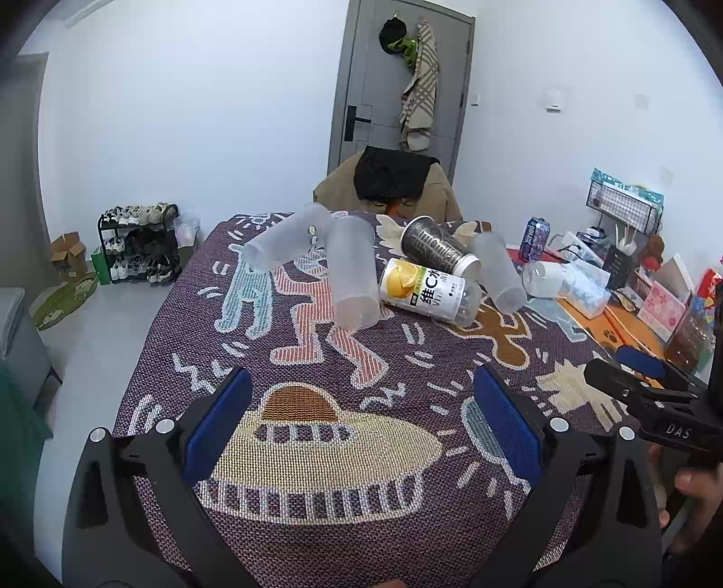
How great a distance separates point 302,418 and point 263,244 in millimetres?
271

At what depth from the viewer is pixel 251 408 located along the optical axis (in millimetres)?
221

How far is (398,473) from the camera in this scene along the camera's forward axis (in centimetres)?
18.7

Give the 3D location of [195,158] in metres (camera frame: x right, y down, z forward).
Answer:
(-1.067, -0.849, 1.412)

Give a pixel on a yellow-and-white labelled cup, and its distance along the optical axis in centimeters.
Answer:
[428,289], 34.0 centimeters

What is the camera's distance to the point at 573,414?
23.3cm

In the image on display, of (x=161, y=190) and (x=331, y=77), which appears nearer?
(x=331, y=77)

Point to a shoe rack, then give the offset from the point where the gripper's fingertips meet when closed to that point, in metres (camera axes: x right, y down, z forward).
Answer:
(139, 245), offset (-1.477, -0.331, 1.265)

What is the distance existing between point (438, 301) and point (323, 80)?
1669 mm

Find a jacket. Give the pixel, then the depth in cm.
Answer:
(388, 181), 102.8 cm

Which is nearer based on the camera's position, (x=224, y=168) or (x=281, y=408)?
(x=281, y=408)

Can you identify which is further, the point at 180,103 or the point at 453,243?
the point at 180,103

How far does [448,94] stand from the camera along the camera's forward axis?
4.888ft

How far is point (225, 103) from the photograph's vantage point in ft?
4.19

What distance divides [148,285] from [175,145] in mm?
977

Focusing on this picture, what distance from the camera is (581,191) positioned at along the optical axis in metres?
0.82

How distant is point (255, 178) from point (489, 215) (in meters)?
1.47

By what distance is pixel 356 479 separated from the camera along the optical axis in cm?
18.0

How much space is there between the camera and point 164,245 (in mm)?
1469

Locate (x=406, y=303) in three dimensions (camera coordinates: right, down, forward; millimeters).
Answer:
(58, 17, 355)
